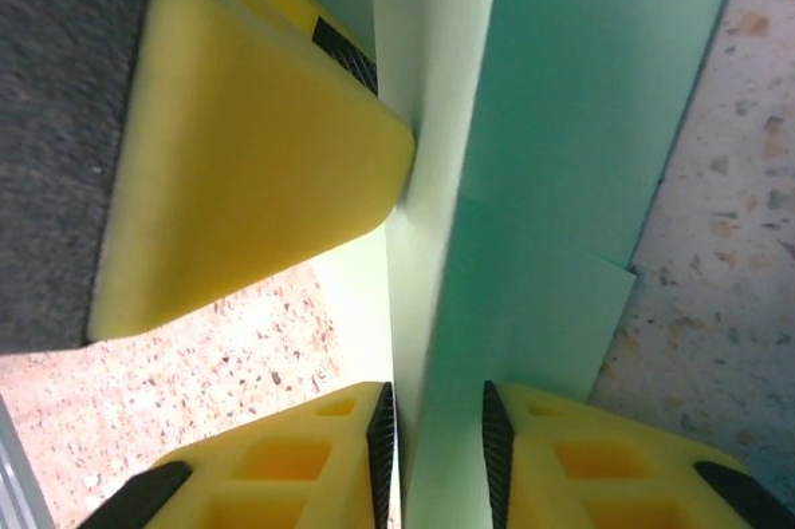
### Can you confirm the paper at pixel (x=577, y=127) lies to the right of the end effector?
yes

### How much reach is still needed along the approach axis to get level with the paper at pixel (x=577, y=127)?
About 0.3 in along the axis.

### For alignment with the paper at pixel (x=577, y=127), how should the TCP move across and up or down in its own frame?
Move 0.8 in to the right and 1.9 in up.

